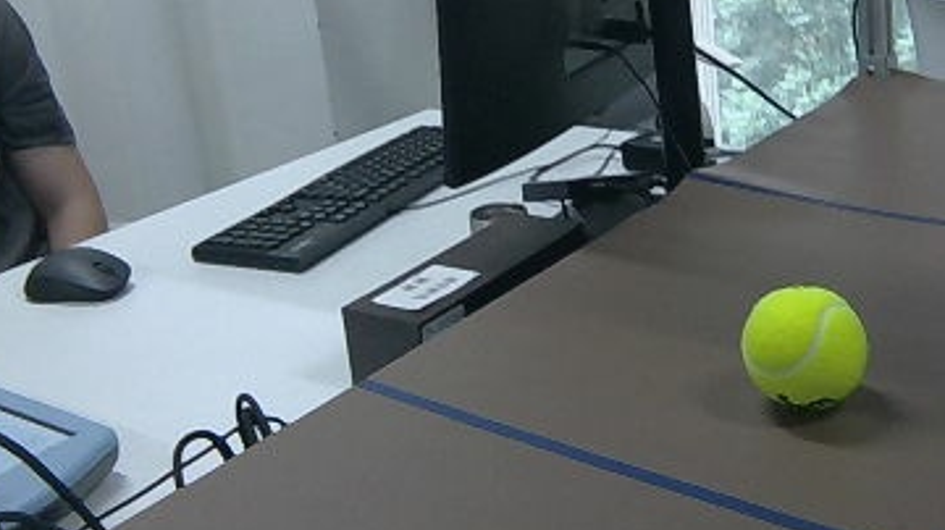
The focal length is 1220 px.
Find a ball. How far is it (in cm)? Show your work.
Location: (807, 337)
Opposite edges: (741, 347), (867, 347)
Span in the image = 867 - 741 = 126 px
Physical span: about 6.8 cm
Distance from the camera = focal length * physical span / span in the image = 1220 * 6.8 / 126 = 65.8 cm
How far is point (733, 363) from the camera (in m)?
0.734
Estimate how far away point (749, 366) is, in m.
0.671
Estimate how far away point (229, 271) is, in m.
1.229
